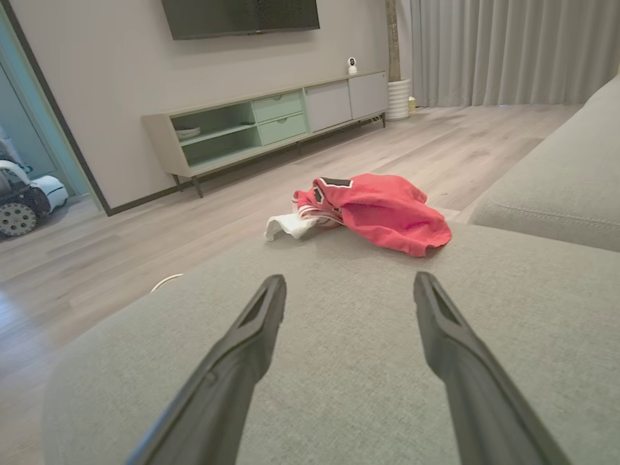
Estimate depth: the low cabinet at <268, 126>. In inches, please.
about 91.1in
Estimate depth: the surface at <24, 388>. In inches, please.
about 33.8in
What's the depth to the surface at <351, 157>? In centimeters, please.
about 231.7cm
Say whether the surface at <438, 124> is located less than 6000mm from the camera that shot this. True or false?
true
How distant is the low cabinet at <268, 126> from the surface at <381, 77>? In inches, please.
about 52.4in
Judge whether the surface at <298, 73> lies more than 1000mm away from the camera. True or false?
true
